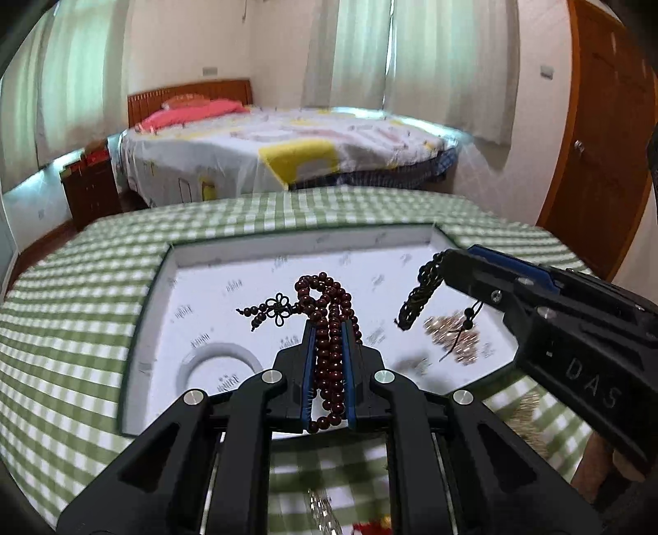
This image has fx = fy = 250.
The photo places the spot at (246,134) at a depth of 0.630 m.
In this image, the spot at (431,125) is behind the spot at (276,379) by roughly 1.315 m.
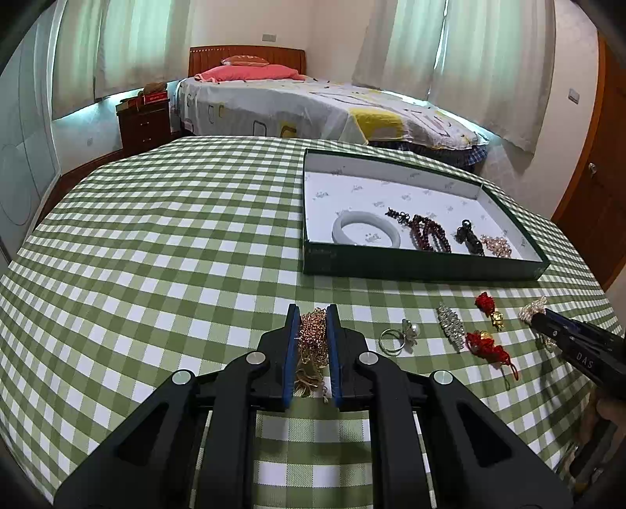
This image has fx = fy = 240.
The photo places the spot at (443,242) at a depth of 0.244 m.
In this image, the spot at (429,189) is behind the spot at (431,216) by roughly 0.067 m.
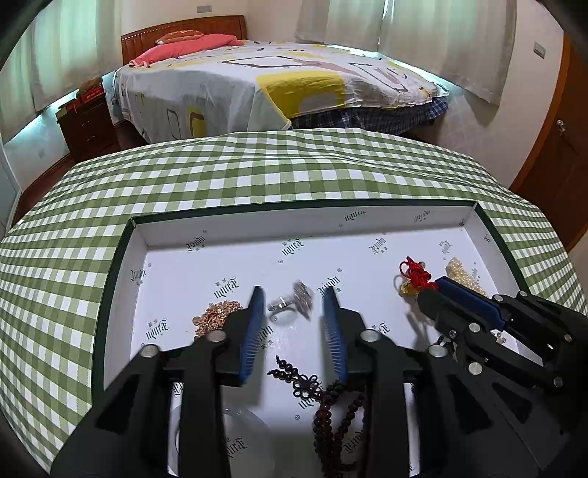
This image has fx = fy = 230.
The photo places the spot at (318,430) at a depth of 0.092 m.
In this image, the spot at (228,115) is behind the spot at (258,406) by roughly 0.268 m.
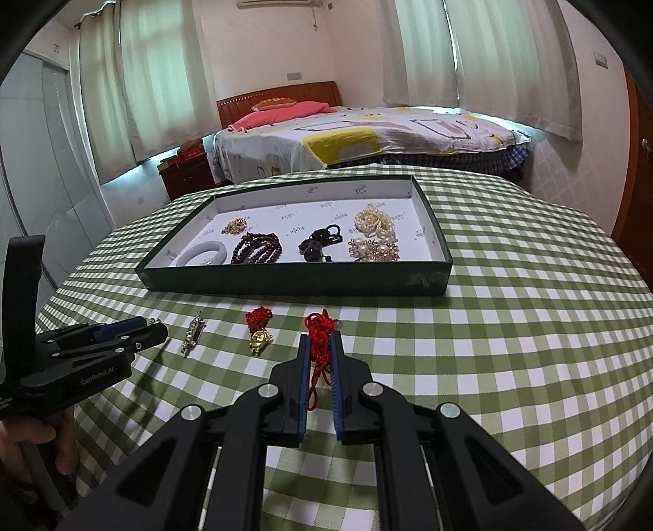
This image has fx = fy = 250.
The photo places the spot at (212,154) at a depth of 2.079 m.
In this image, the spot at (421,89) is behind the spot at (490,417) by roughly 1.240 m.
